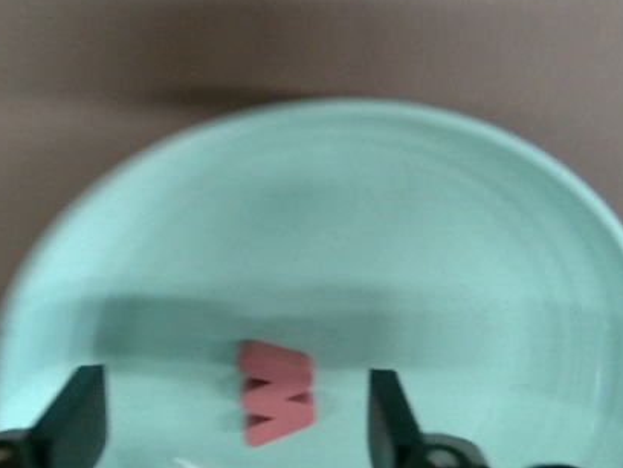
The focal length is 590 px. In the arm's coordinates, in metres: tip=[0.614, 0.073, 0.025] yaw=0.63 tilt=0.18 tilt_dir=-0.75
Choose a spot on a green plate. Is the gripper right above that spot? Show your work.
Green plate: at (359, 233)
Going straight down, the gripper lands at: (242, 351)
Offset right in the picture: about 0.036 m
Offset up in the picture: about 0.038 m
Picture right, in the arm's axes = (cos(yaw), sin(yaw)) = (cos(0.63), sin(0.63)) = (0.808, 0.589)
Picture up, in the arm's axes = (-sin(yaw), cos(yaw)) = (-0.589, 0.808)
Move = offset right * picture right + offset up * picture up = 0.036 * (0.808, 0.589) + 0.038 * (-0.589, 0.808) = (0.007, 0.052) m
Target = tip + move = (0.614, 0.073) + (0.007, 0.052) = (0.621, 0.125) m
Length of the move = sqrt(0.007^2 + 0.052^2) = 0.052 m
Lined up (within 0.02 m)? 0.052 >= 0.02, so no
